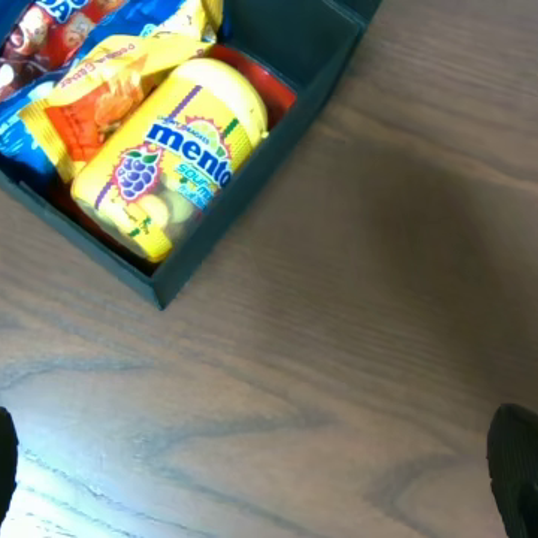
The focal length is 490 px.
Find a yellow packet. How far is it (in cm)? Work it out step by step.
Position in the image: (72, 120)
Edges: (43, 149), (160, 35)
Size in pixels = √((160 - 43)² + (149 - 35)²) = 163 px
Real size ≈ 8.5 cm
Depth = focal length · real size / size in pixels = 490 · 8.5 / 163 = 25.6 cm
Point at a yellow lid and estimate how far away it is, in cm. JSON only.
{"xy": [205, 72], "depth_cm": 24.8}
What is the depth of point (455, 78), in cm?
35.3
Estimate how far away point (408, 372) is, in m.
0.30
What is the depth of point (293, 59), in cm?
30.8
